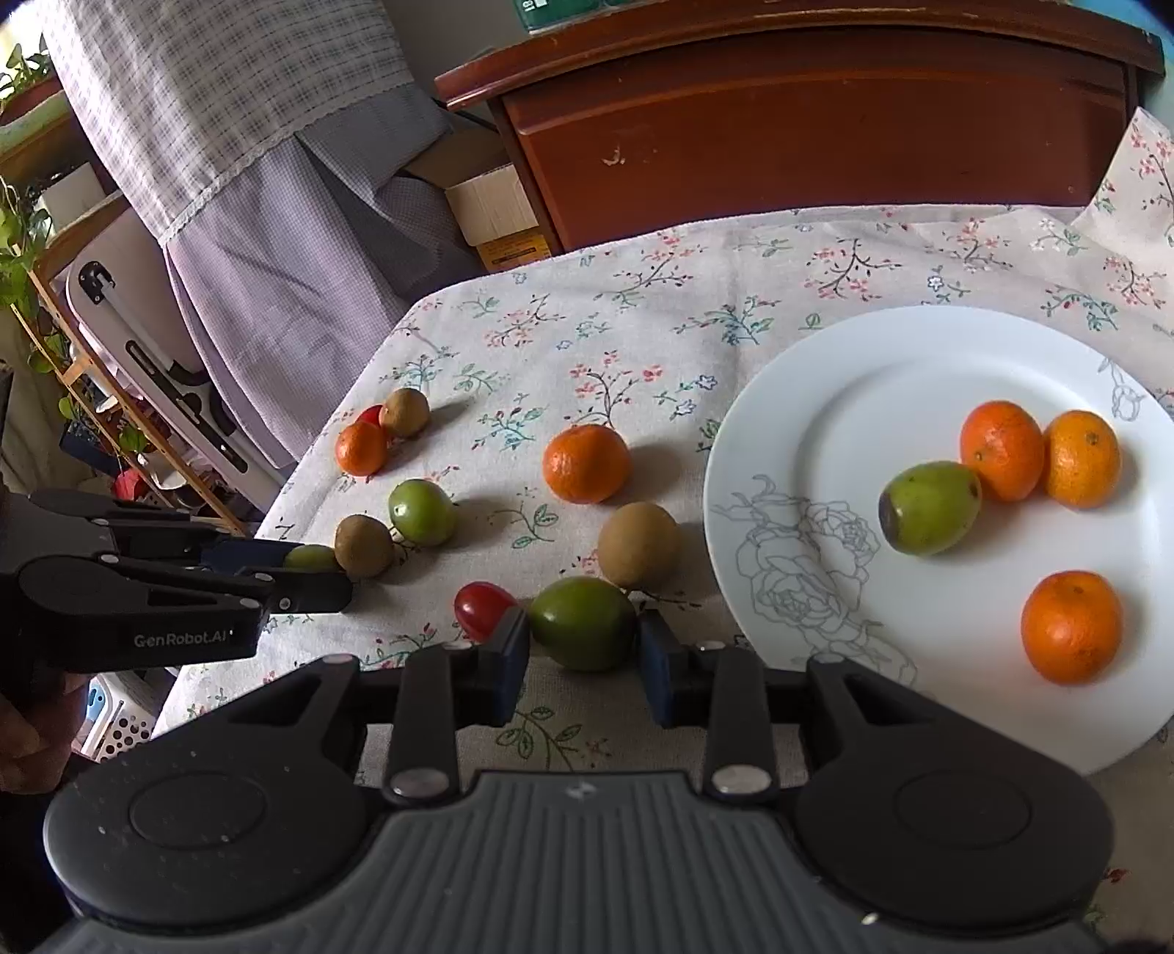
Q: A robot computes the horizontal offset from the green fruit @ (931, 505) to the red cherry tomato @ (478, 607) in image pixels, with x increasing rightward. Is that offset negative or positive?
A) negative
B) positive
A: A
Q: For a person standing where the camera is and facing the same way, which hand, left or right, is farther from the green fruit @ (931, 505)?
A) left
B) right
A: A
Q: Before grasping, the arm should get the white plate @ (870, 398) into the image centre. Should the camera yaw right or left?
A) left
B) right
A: B
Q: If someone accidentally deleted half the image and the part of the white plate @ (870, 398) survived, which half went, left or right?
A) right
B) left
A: B
